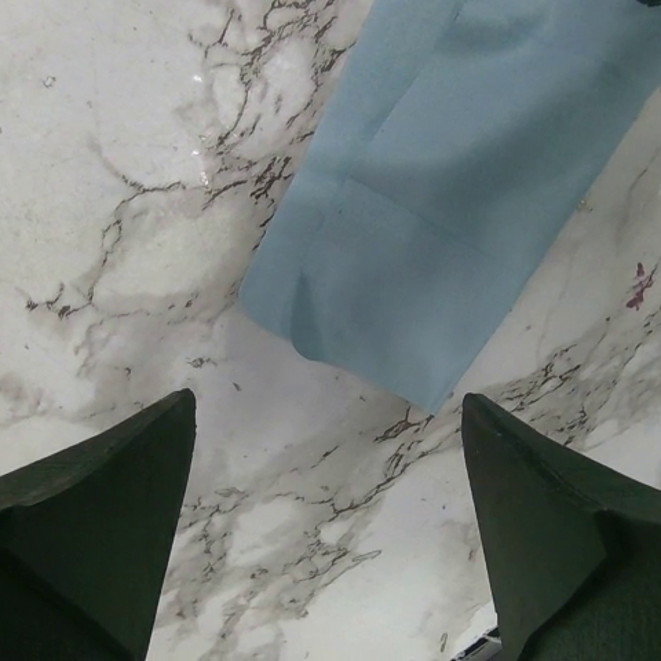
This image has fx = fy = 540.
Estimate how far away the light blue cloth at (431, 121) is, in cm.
14.7
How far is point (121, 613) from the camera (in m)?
0.100
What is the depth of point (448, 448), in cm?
18.9
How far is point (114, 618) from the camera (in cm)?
9.8
